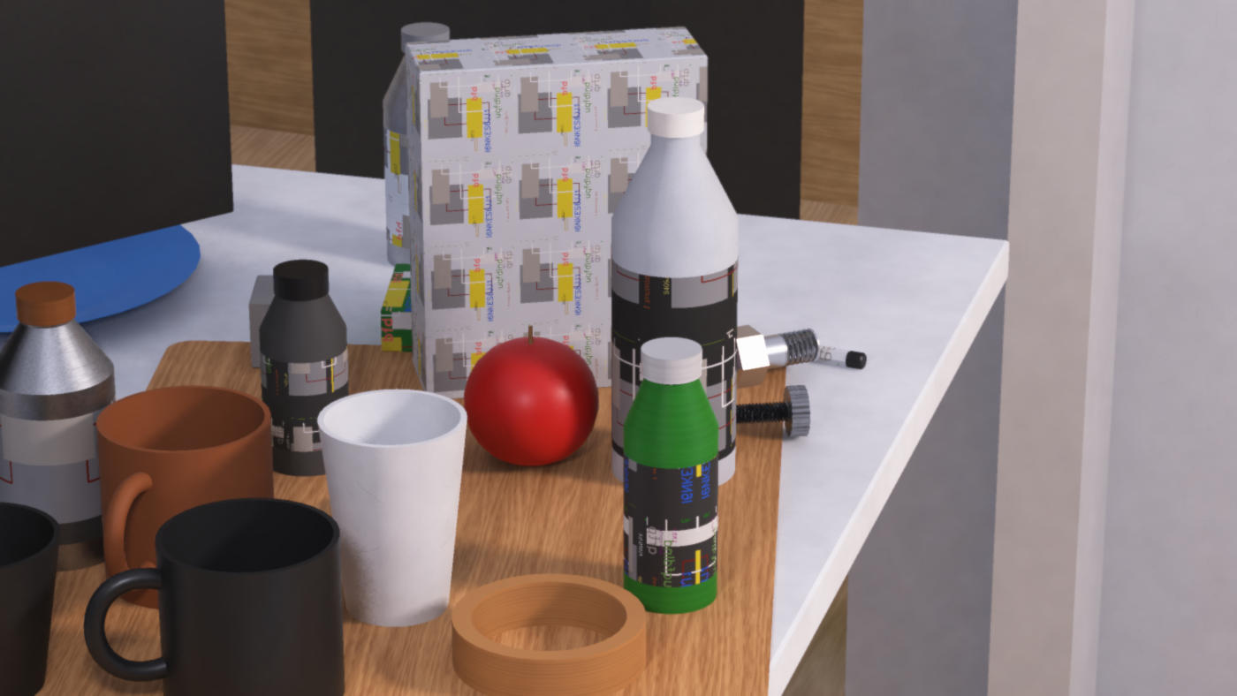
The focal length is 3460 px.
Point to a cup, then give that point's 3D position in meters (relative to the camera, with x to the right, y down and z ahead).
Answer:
[394,500], at (-0.109, 0.074, 1.686)

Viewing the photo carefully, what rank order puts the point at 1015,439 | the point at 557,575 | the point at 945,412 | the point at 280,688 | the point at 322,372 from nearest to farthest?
the point at 280,688 < the point at 557,575 < the point at 322,372 < the point at 1015,439 < the point at 945,412

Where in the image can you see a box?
[527, 185]

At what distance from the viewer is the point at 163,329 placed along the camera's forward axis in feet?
6.895

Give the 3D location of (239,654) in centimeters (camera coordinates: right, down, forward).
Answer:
(-17.6, 14.2, 160.1)

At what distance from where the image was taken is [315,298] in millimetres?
1864

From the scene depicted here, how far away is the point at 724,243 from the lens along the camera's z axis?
1829 mm

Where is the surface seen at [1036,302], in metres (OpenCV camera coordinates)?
(0.343, -0.037, 2.837)

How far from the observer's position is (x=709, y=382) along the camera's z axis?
1.851 m

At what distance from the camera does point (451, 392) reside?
1991 millimetres

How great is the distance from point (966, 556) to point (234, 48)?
7.351ft

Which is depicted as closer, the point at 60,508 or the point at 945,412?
the point at 60,508

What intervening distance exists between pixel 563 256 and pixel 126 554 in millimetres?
356

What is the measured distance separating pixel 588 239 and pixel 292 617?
43.7 cm

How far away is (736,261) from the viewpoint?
1.847m

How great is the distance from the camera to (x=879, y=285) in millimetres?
2170

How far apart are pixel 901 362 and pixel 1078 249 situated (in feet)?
2.597

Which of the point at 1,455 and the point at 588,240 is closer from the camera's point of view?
the point at 1,455

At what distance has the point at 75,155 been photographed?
6.291 ft
